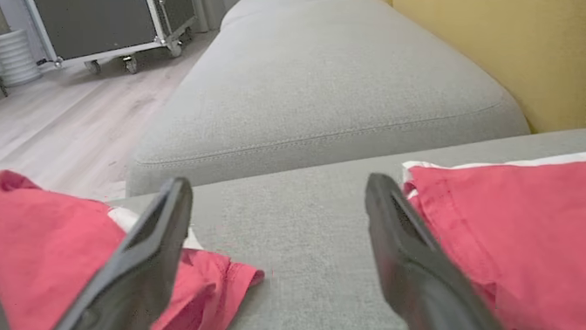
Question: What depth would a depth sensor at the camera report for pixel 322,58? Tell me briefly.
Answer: Approximately 734 mm.

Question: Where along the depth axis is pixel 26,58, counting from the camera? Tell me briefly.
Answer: 2909 mm.

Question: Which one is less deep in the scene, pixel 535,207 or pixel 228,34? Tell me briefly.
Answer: Pixel 535,207.

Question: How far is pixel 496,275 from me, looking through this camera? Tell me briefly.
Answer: About 189 mm from the camera.

